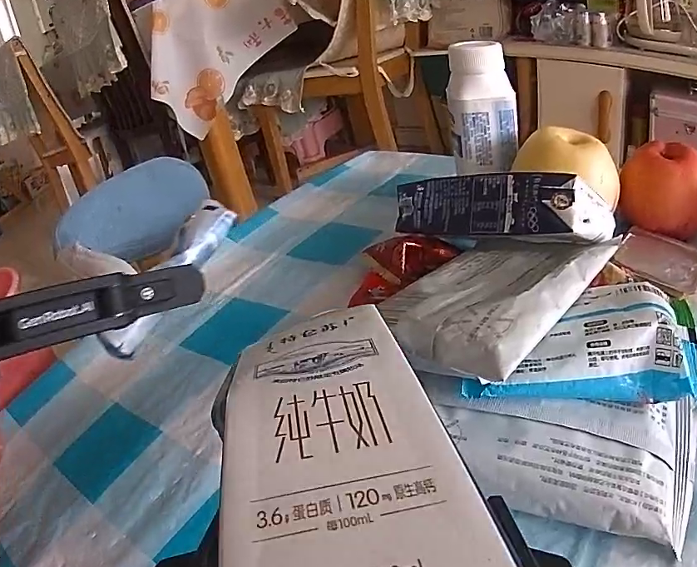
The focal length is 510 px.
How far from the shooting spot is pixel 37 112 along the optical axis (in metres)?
1.49

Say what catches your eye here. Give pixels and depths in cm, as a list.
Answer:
- red wrapper (404, 255): 30.7 cm
- white bottle (483, 109): 34.2 cm
- dark blue carton (496, 205): 27.9 cm

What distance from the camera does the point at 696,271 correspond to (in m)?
0.27

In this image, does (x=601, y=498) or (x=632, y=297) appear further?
(x=632, y=297)

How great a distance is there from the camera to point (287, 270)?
374mm

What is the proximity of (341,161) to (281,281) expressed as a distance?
5.169 ft

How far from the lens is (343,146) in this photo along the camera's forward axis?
195.4 cm

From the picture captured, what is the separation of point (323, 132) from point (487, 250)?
5.641 ft

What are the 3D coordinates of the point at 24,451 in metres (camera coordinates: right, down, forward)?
(-0.209, 0.096, 0.264)

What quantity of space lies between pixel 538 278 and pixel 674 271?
0.441ft

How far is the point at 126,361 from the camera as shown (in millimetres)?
318

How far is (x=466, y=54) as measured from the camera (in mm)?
332

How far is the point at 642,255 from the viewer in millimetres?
294

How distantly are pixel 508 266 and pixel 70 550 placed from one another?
0.27 meters

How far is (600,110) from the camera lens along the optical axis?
1.18m

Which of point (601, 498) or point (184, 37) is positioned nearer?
point (601, 498)

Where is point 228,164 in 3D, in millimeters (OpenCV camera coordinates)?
(-349, -357, 1446)

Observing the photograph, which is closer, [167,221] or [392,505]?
[392,505]
